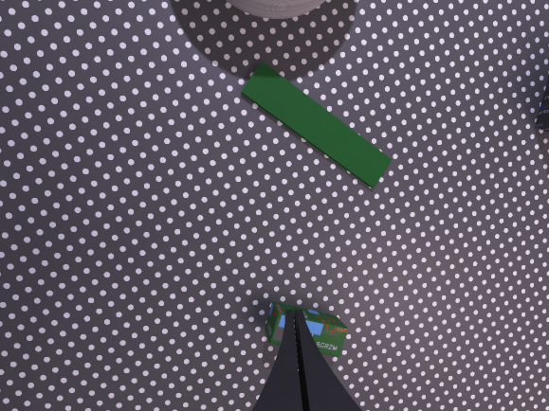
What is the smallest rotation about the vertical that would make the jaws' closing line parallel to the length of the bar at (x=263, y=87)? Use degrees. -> About 34°
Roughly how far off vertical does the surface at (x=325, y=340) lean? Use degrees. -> About 90°
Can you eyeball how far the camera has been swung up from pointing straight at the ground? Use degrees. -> About 9°
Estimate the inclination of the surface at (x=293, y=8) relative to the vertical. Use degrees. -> About 4°
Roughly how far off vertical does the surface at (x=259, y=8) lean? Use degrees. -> About 5°
